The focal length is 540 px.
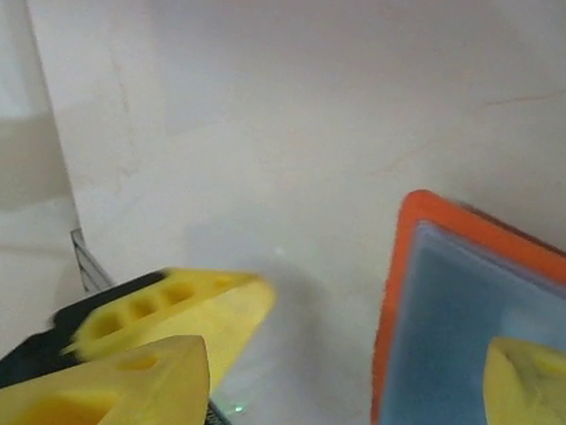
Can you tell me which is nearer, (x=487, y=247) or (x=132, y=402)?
(x=132, y=402)

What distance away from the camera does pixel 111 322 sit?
18.8 centimetres

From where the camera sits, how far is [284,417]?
289mm

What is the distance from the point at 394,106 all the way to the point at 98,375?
103 millimetres

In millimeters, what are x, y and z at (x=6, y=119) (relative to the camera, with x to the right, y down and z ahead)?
(-264, -91, 536)

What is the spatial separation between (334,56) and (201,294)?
9.1 centimetres

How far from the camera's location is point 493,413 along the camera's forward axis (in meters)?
0.090

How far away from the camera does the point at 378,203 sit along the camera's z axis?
0.550 feet

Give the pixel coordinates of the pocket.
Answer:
[479, 375]

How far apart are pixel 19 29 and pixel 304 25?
1.439 ft

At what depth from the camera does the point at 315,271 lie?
0.701 feet

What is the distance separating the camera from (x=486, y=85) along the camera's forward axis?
0.121 m

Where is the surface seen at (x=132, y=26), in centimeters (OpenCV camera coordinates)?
(-8.0, -10.0, 29.0)

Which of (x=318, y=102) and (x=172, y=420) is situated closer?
(x=172, y=420)

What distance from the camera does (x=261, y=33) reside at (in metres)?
0.191

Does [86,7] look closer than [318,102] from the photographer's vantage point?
No

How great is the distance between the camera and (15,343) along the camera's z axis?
623 mm

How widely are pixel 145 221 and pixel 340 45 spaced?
25.6cm
